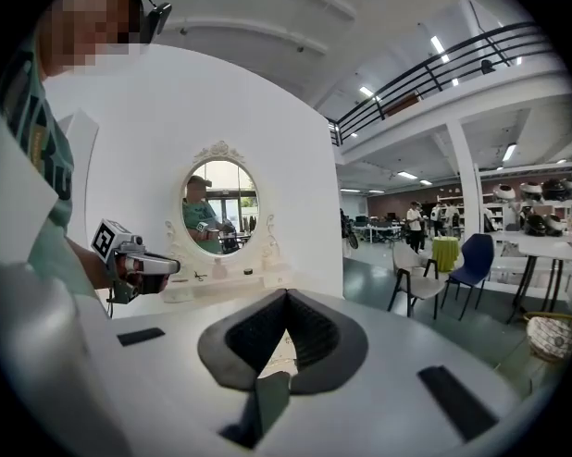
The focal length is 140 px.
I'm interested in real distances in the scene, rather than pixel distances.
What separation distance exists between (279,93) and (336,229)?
1.219m

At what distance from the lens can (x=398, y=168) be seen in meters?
3.457

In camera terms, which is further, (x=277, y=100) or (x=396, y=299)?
(x=396, y=299)

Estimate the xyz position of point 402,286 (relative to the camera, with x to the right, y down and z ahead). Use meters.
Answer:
(1.072, 0.545, 1.028)

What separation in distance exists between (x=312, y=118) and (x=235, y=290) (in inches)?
55.10

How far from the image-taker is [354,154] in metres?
2.691

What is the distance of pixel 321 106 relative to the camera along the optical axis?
3674 mm

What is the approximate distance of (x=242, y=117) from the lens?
74.4cm

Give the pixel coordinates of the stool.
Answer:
[552, 336]

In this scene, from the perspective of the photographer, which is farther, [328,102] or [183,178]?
[328,102]

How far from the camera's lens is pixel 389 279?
2.114 m

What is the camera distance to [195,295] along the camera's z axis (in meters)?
0.611

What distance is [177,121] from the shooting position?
1.905 ft

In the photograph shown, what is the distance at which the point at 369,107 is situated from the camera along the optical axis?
2.238 metres

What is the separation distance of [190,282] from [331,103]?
18.691ft

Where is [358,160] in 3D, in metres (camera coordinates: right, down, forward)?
(1.673, -1.549, 2.791)

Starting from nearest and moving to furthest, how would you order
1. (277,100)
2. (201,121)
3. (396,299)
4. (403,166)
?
(201,121) → (277,100) → (396,299) → (403,166)

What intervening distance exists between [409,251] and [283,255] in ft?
4.564
